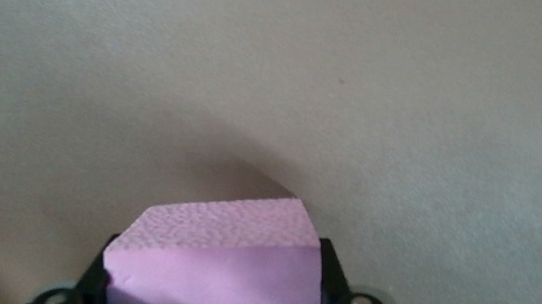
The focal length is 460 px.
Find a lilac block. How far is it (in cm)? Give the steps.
Pixel: (215, 289)
Endpoints: (109, 287), (318, 287)
Size in pixels = 318 - 109 = 209 px
Real size ≈ 6.0 cm
Distance from the camera = focal length * real size / size in pixels = 460 * 6.0 / 209 = 13.2 cm
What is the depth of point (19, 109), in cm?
18.2
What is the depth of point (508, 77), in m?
0.18
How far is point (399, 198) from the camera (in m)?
0.18
